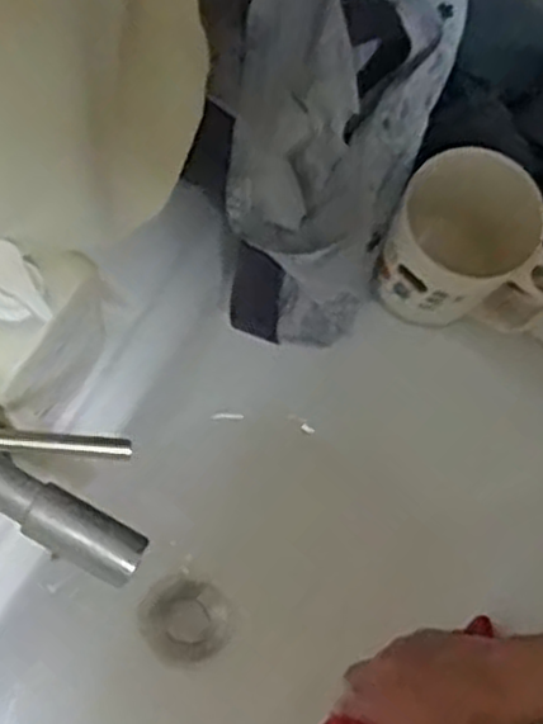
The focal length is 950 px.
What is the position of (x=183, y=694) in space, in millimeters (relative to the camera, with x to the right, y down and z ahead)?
(-63, 238, 672)

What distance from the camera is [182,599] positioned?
69.3cm

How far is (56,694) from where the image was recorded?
64.6 cm

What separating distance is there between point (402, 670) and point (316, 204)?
289mm

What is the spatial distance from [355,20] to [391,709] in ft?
1.32

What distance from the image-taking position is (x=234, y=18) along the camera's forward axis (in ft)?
1.73

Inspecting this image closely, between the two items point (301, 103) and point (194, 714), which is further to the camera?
point (194, 714)

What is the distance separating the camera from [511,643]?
562mm

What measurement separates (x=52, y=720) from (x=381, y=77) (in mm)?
465

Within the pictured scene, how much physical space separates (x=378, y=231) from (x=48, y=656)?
36.9 centimetres

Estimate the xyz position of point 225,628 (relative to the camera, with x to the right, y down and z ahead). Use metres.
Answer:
(-0.035, 0.195, 0.693)

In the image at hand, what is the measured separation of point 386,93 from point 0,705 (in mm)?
464

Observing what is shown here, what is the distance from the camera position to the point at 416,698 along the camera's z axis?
0.58 metres

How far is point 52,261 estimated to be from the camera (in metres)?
0.45

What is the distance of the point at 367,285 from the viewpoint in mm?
619

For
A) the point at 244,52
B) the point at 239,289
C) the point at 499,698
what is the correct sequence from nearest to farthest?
the point at 244,52 → the point at 499,698 → the point at 239,289

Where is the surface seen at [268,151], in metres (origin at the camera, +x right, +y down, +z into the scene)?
(-0.003, -0.117, 0.531)

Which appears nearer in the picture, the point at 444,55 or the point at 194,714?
the point at 444,55

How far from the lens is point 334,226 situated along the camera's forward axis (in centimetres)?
58.3

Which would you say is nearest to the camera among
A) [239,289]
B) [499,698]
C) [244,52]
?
[244,52]

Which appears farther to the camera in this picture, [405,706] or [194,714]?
[194,714]

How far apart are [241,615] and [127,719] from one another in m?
0.11

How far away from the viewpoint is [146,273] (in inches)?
23.88
